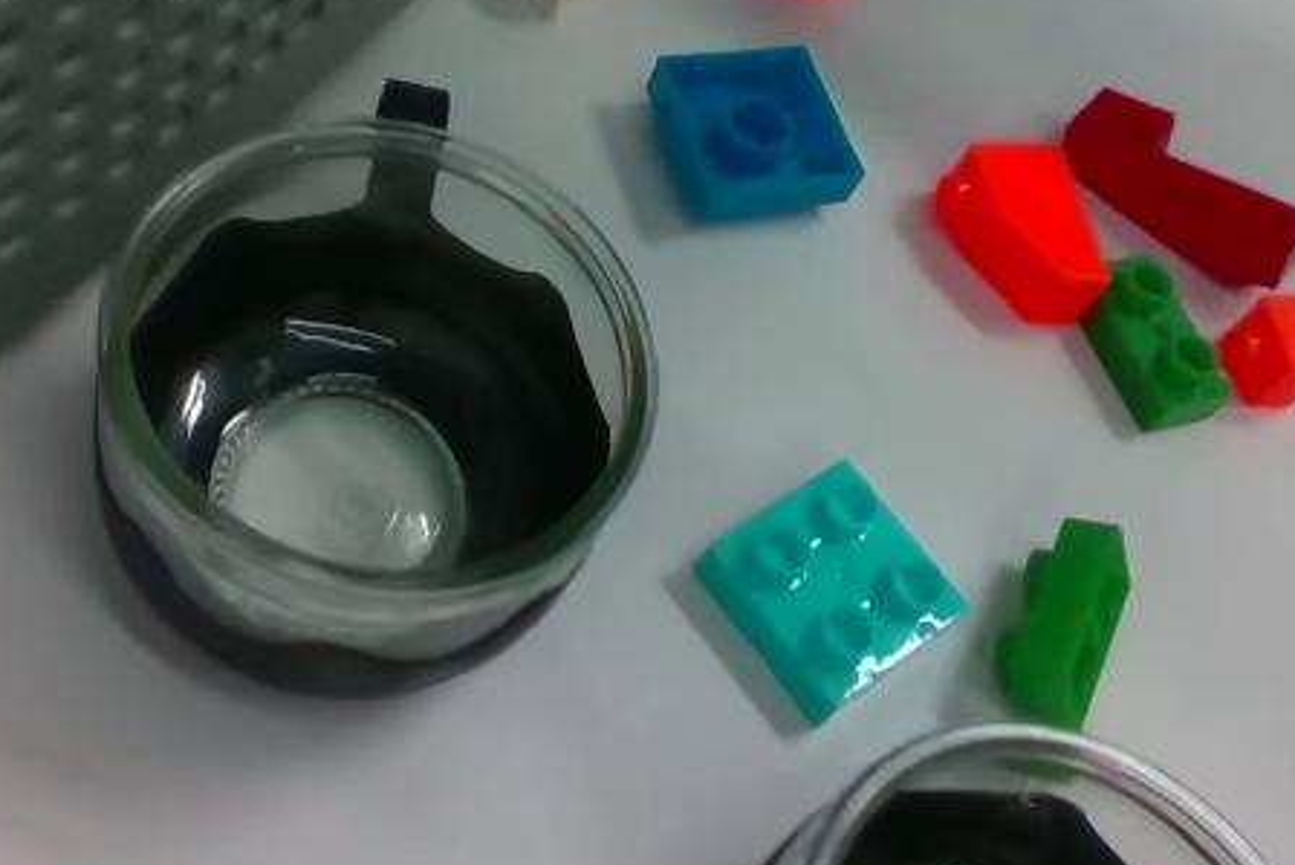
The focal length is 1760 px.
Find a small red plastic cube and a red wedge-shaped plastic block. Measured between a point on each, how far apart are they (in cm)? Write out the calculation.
Small red plastic cube: at (1276, 351), depth: about 32.6 cm
Red wedge-shaped plastic block: at (1013, 212), depth: about 32.7 cm
Offset in the image plane: about 5.4 cm
Depth offset = 32.7 - 32.6 = 0.1 cm
Total distance = sqrt(offset in the image plane^2 + depth offset^2) = sqrt(5.4^2 + 0.1^2) = 5.4 cm
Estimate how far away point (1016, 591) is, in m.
0.299
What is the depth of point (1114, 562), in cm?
29.2
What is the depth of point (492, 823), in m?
0.255
